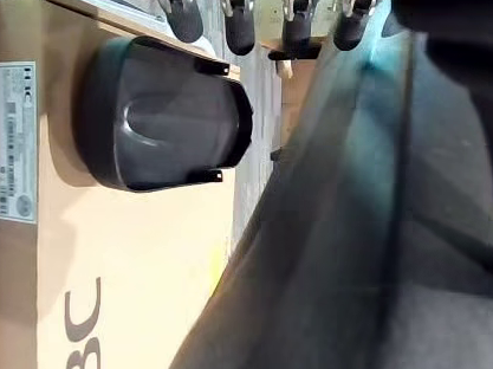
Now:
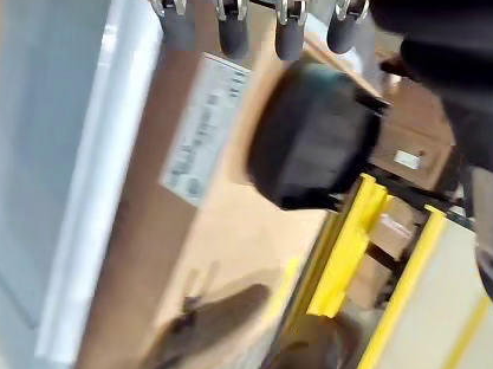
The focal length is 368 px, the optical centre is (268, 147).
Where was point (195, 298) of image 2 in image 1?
[89, 326]
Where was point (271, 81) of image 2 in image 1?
[70, 65]
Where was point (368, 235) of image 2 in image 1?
hidden
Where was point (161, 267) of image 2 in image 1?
[25, 307]
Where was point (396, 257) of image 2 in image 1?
hidden
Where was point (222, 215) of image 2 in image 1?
[79, 225]
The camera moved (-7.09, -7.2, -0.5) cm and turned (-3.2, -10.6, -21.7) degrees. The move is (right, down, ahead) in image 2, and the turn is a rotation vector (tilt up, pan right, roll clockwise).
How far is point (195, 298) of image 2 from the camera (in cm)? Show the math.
Match in image 1: (89, 326)
Lens distortion: small
Corrected for the turn = (89, 326) rotated by (3.2, 10.6, 21.7) degrees = (125, 230)
Shift in x = 125 − 195 = -70 px
Pixels from centre = 125 − 268 = -143 px
Depth = (focal length × move right − pixels from centre × move ahead) ÷ shift = (368 × (-7.09) − (-143) × (-0.5)) ÷ (-70) = (-2609.12 − 71.5) ÷ (-70) = -2680.62 ÷ (-70) = 38.3 cm
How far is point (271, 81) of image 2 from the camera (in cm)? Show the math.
Match in image 1: (70, 65)
Lens distortion: small
Corrected for the turn = (70, 65) rotated by (3.2, 10.6, 21.7) degrees = (191, -2)
Shift in y = -2 − 81 = -83 px
Pixels from centre = -2 − 147 = -149 px
Depth = (focal length × move down − pixels from centre × move ahead) ÷ shift = (368 × (-7.2) − (-149) × (-0.5)) ÷ (-83) = (-2649.6 − 74.5) ÷ (-83) = -2724.1 ÷ (-83) = 32.8 cm
